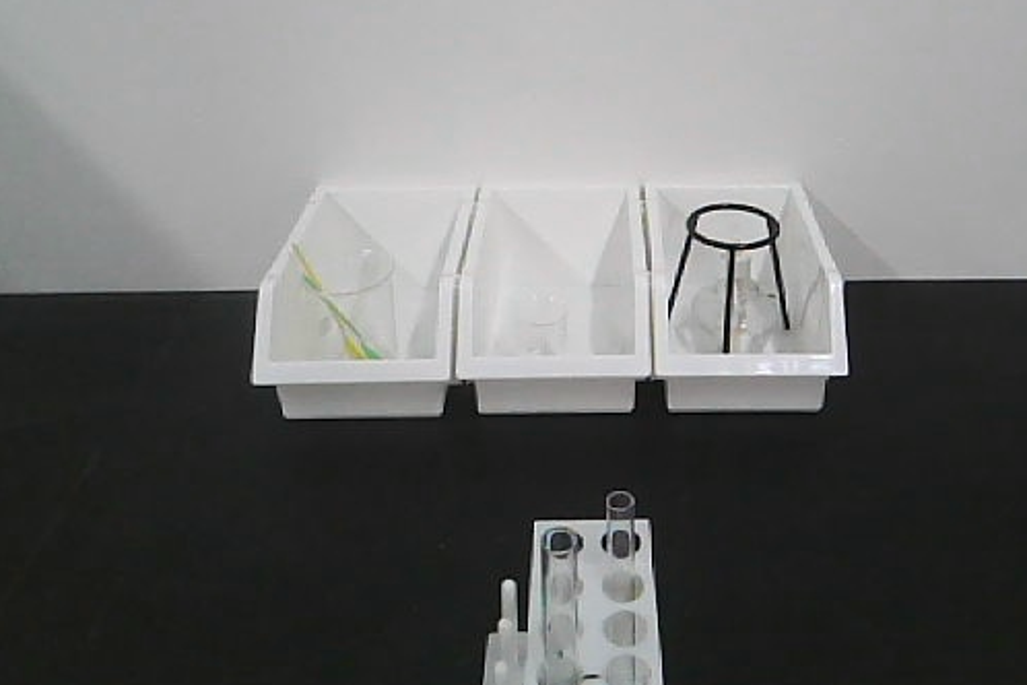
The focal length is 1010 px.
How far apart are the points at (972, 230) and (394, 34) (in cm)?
59.9
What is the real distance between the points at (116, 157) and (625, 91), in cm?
49.1
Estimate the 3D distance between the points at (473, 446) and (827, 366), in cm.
29.3
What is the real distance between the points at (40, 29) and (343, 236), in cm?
32.3
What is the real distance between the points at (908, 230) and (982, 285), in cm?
10.8
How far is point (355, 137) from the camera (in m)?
0.960
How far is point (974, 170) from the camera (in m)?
0.998
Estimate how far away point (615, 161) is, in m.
0.984
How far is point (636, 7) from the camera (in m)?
0.923
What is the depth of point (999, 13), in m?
0.938
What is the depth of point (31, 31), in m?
0.911
